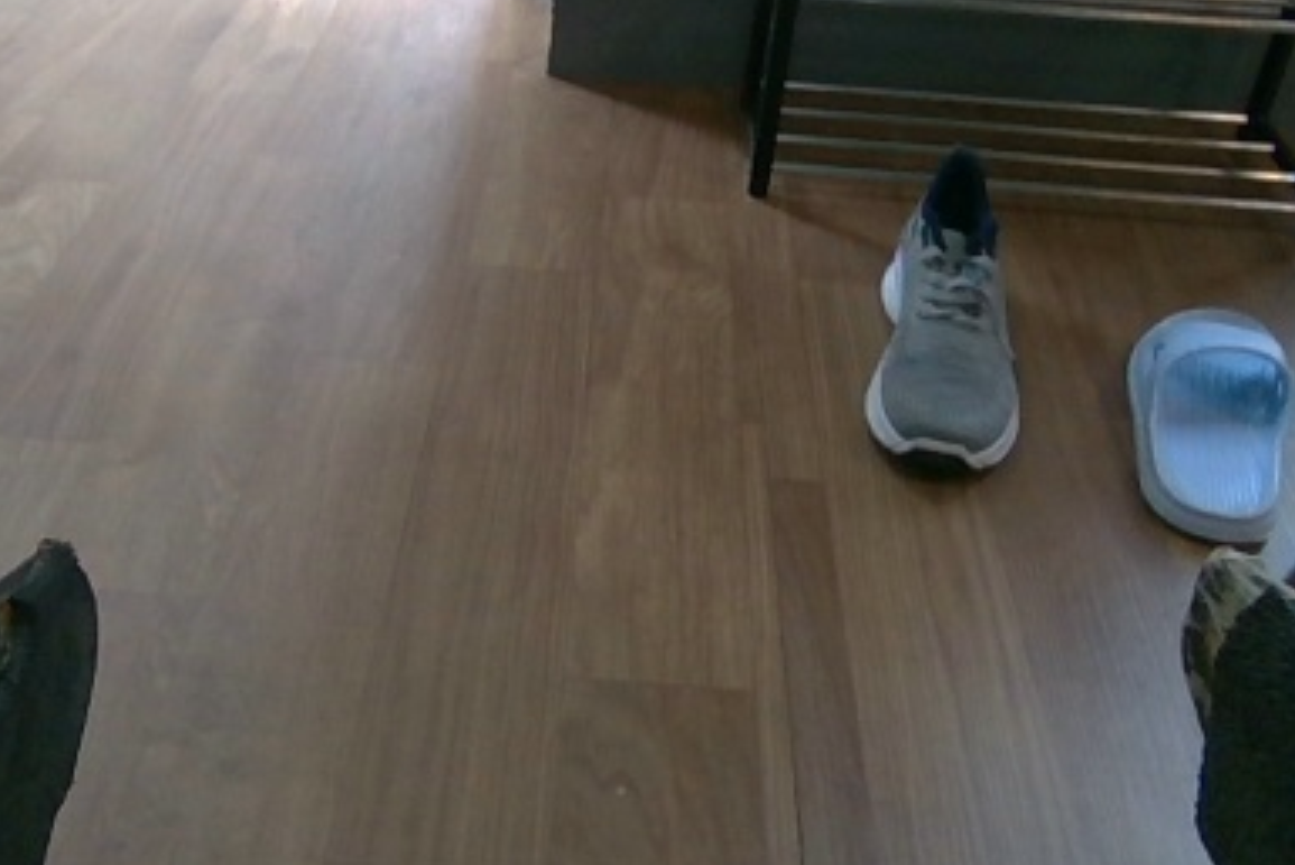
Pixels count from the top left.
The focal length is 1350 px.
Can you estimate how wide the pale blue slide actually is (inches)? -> 3.8 inches.
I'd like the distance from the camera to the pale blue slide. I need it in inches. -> 33.8 inches.
